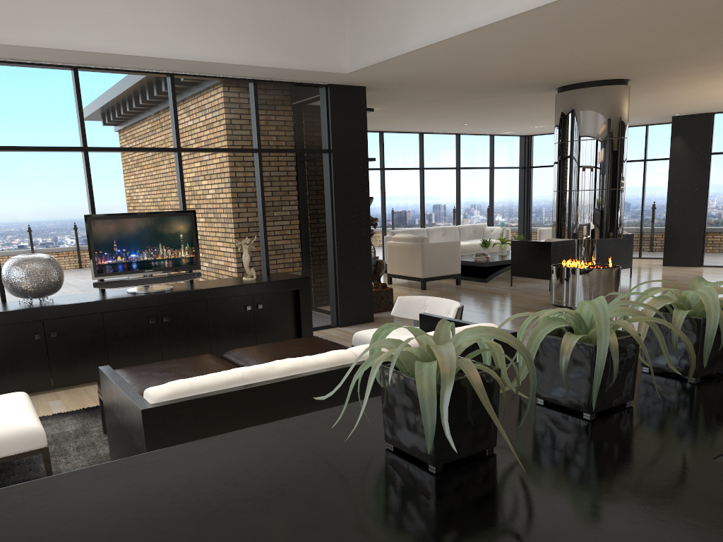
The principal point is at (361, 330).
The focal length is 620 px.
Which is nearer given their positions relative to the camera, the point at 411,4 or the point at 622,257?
the point at 411,4

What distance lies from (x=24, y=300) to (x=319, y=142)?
11.4ft

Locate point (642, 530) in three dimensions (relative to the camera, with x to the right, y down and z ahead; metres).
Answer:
(0.36, 0.26, 0.81)

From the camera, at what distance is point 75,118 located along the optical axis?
5624 mm

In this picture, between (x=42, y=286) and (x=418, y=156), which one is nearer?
(x=42, y=286)

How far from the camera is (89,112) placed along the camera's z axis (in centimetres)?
568

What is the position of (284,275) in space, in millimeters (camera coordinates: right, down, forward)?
(-804, -573, 6480)

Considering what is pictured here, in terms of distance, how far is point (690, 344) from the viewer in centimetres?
116

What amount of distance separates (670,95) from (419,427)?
373 inches

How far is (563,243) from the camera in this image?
30.9 ft

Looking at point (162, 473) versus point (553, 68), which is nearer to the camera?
point (162, 473)

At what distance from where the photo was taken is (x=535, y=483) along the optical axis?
3.13 feet

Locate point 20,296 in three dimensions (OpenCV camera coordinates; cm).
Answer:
(-280, -28, 511)

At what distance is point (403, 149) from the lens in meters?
12.4

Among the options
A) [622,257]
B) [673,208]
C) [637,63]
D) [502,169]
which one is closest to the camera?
[637,63]

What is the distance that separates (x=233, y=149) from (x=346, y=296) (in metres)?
2.09

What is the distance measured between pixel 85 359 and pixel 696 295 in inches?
197

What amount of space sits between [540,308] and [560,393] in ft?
23.5

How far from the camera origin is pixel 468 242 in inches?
498

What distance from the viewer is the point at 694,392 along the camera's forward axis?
4.39 feet

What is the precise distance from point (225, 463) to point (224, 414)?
1.53 meters

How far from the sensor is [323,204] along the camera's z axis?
23.4 feet

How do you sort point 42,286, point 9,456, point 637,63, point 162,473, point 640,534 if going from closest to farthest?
point 640,534, point 162,473, point 9,456, point 42,286, point 637,63
